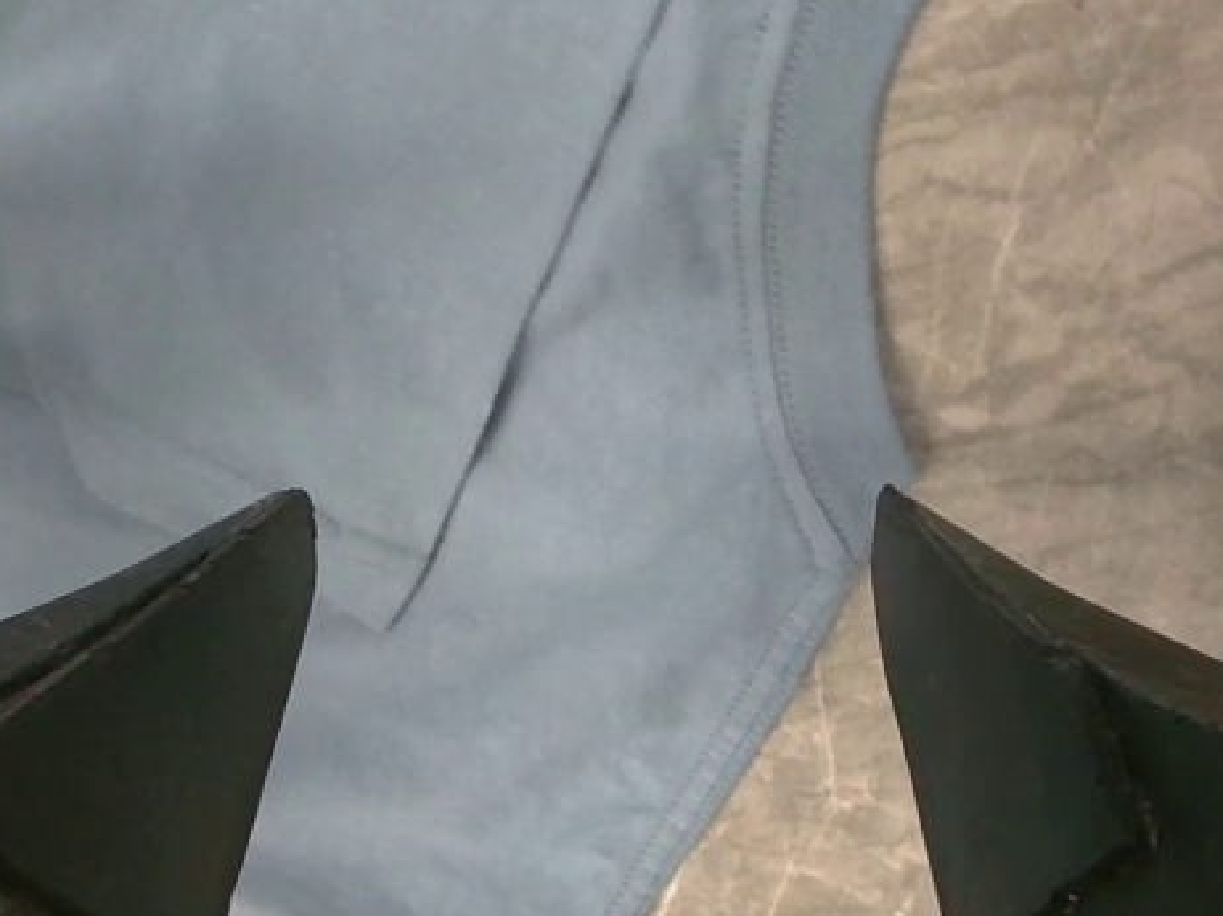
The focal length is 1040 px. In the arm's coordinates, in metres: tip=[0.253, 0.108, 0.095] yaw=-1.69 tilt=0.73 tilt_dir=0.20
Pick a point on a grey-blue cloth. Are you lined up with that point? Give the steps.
Grey-blue cloth: pixel (366, 131)
Spot straight below the gripper: (710, 401)
Error right in the picture ≈ -0.080 m
Error up in the picture ≈ 0.059 m
Picture right, in the arm's axes = (cos(yaw), sin(yaw)) = (cos(-1.69), sin(-1.69)) = (-0.119, -0.993)
Picture up, in the arm's axes = (-sin(yaw), cos(yaw)) = (0.993, -0.119)
Move = error right · picture right + error up · picture up = -0.080 · (-0.119, -0.993) + 0.059 · (0.993, -0.119) = (0.068, 0.072) m
Target = tip + move = (0.253, 0.108) + (0.068, 0.072) = (0.321, 0.180) m
Distance to move = √(0.068² + 0.072²) = 0.099 m
Lined up (within 0.02 m)? 0.099 ≥ 0.02, so no
